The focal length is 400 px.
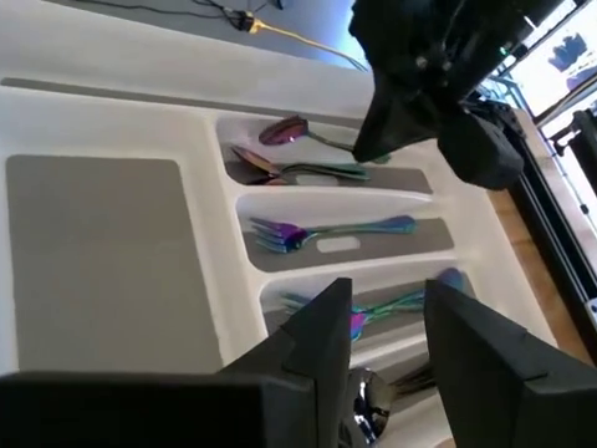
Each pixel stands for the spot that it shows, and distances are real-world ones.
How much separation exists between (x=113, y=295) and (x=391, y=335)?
0.192 m

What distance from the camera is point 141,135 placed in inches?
11.10

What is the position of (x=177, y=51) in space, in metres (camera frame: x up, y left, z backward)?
(0.127, 0.088, -0.307)

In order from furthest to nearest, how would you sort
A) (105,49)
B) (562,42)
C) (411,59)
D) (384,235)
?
(562,42), (384,235), (105,49), (411,59)

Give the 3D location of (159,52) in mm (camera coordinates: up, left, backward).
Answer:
(123, 99, -303)

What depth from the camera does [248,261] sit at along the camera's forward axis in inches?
9.61

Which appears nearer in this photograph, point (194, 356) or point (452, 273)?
point (194, 356)

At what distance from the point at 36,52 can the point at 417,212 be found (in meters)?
0.323

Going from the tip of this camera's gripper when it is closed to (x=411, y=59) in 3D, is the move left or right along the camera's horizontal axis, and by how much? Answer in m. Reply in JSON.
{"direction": "right", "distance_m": 0.042}

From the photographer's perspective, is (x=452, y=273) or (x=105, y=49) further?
(x=452, y=273)

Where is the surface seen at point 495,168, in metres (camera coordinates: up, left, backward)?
(0.034, -0.119, -0.232)

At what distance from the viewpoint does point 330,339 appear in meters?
0.072

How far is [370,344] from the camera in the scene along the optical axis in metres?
0.291

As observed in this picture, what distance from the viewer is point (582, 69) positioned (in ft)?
8.512

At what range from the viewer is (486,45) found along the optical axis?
24.1 cm

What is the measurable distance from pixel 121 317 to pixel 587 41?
3.387m

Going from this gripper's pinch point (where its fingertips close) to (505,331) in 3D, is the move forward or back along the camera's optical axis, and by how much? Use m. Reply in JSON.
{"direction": "back", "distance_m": 0.039}

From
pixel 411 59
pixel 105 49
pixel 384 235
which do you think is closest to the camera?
pixel 411 59

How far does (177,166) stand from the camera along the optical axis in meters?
0.289

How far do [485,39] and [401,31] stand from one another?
0.060 meters

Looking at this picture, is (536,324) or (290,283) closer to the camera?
(290,283)

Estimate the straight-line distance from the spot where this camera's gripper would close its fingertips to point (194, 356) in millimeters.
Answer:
169

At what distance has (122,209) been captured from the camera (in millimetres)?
264

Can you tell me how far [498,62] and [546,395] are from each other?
257 millimetres

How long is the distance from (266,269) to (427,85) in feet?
0.545

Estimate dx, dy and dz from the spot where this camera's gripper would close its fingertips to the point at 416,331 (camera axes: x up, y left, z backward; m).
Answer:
(-0.067, -0.073, -0.208)

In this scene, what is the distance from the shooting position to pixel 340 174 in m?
0.365
